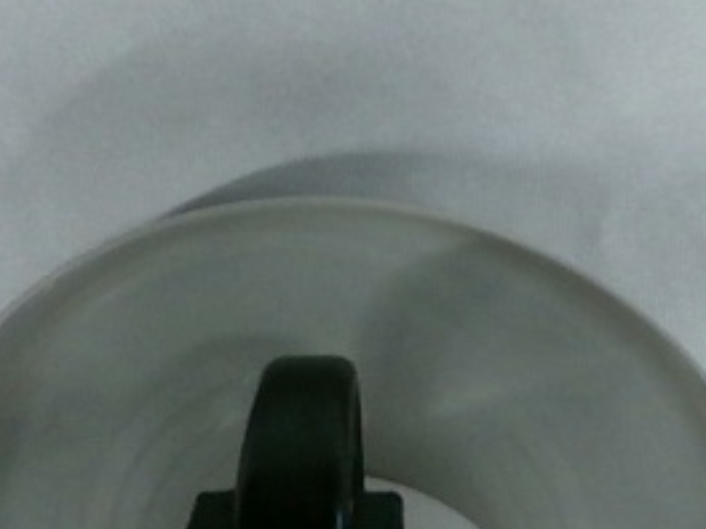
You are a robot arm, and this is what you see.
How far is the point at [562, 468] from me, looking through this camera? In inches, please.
8.6 inches

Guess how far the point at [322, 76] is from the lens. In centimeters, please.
20.4 centimeters

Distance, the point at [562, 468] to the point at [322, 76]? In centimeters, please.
9.5 centimeters

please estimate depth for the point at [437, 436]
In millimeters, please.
220 millimeters

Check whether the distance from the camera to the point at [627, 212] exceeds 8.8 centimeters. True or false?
true

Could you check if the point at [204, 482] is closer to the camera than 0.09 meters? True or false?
false

